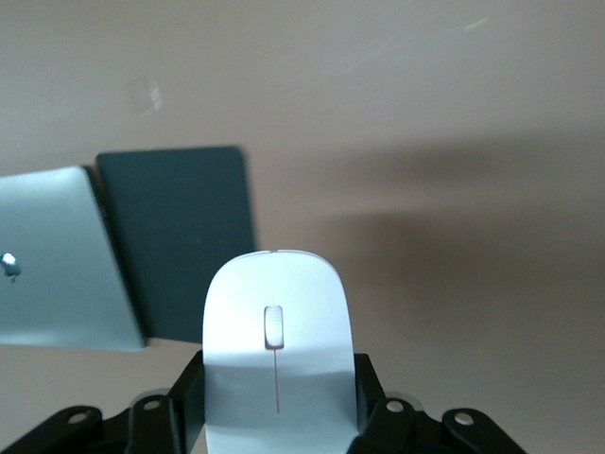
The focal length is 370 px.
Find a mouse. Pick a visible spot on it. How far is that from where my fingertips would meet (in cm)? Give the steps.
Where the fingertips would meet: pixel (282, 369), depth ≈ 16.4 cm
Mouse: pixel (278, 340), depth ≈ 13.8 cm
Forward = object depth − fingertip depth = 13.8 − 16.4 = -2.6 cm
Right of the fingertips ≈ 0.0 cm
Down from the fingertips ≈ -2.1 cm
Total distance = √(forward² + right² + down²) = √((-2.6)² + 0.0² + (-2.1)²) = 3.3 cm
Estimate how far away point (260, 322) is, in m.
0.140
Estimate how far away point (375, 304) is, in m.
0.324
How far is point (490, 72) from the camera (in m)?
0.240
